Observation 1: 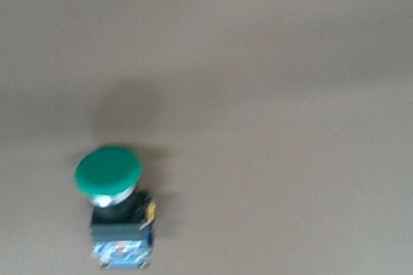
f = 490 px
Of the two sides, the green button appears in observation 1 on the left.
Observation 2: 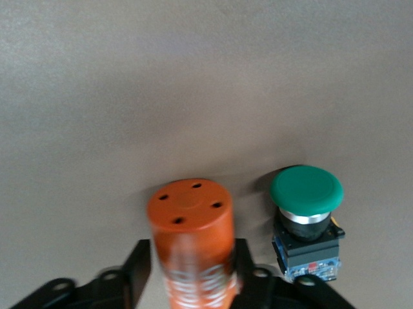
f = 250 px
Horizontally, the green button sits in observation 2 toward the right.
